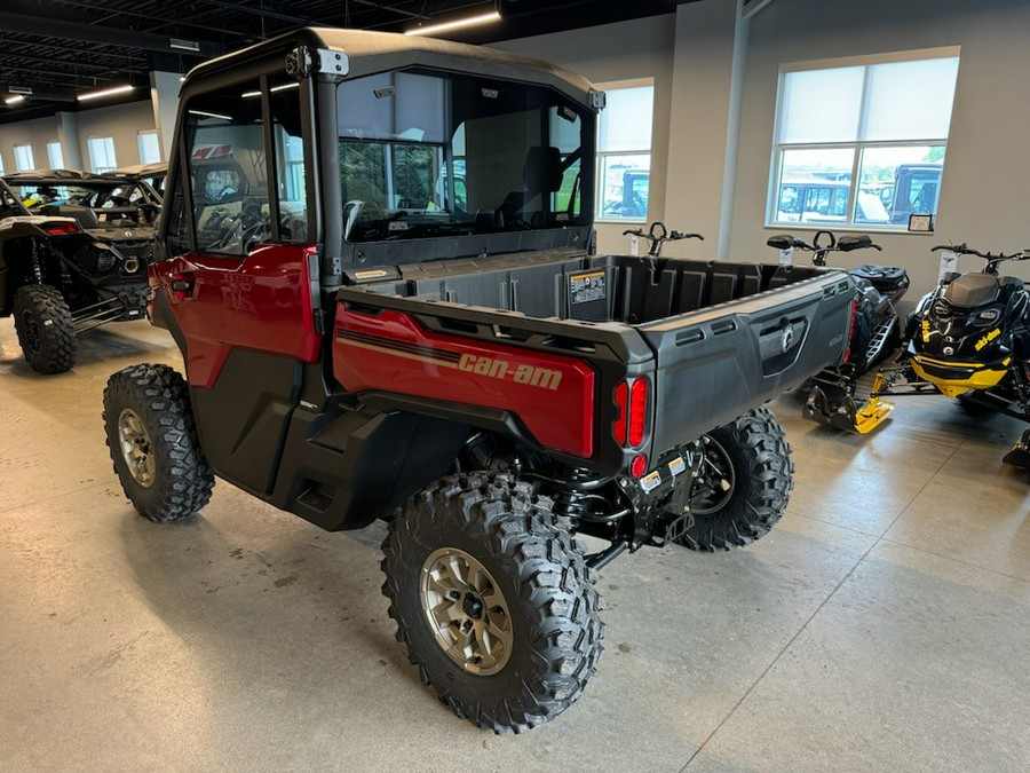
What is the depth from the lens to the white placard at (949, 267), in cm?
592.6
